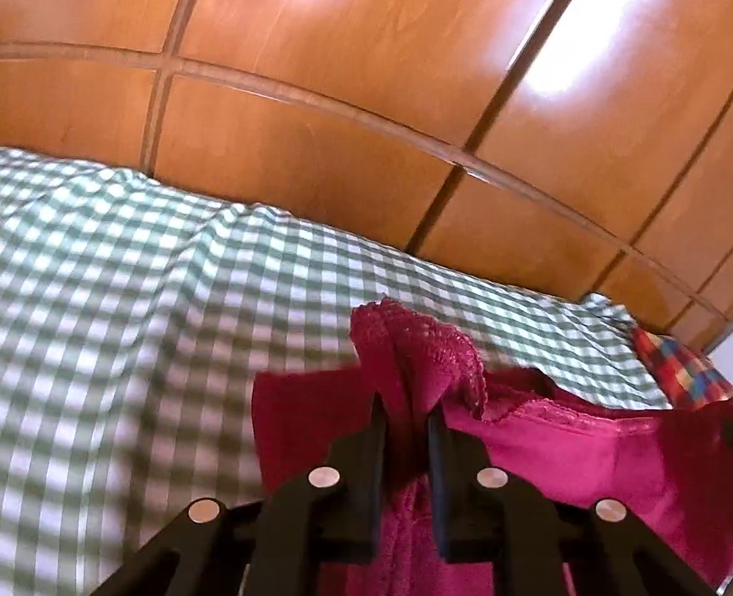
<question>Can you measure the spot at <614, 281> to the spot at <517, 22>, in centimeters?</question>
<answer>That's roughly 53.8 cm.</answer>
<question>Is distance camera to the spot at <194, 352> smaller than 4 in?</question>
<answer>Nope</answer>
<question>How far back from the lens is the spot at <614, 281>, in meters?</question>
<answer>Its depth is about 0.660 m.</answer>
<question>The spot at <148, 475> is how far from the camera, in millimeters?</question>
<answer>Its depth is about 184 mm.</answer>
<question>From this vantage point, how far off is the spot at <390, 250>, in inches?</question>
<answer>18.8 in or so.</answer>
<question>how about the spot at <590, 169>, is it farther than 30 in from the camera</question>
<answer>Nope</answer>
